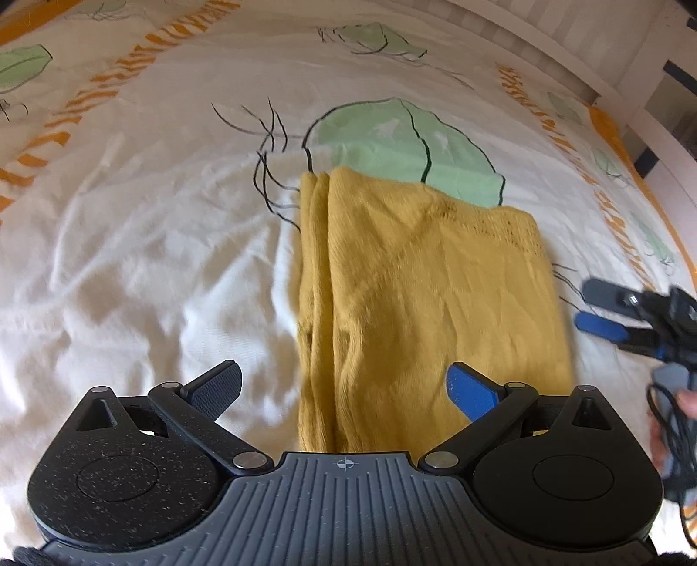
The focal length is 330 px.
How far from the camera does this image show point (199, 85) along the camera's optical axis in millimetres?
304

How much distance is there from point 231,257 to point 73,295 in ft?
0.353

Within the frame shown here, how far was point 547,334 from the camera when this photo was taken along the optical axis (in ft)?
0.701

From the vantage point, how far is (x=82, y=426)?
0.206 feet

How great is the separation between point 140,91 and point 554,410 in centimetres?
46.0

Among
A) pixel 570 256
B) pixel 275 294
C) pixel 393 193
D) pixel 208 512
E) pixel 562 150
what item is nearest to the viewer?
pixel 208 512

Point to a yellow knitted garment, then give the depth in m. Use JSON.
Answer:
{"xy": [418, 297], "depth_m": 0.199}

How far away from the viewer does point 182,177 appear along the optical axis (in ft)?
0.725

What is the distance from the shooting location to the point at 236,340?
16.8 centimetres

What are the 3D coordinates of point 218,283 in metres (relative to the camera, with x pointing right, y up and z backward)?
(-0.075, 0.005, -0.185)

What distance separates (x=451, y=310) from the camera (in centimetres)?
21.2

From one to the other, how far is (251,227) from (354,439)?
152mm

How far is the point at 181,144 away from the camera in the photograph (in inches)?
9.51

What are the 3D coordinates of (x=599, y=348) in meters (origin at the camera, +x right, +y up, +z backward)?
(0.245, -0.055, -0.236)

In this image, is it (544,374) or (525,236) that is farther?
(525,236)

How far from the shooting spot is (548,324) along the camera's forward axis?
8.58 inches

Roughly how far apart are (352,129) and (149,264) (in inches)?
10.05

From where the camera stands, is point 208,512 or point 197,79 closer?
point 208,512

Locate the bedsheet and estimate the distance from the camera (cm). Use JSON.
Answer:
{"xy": [144, 261], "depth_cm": 17.5}
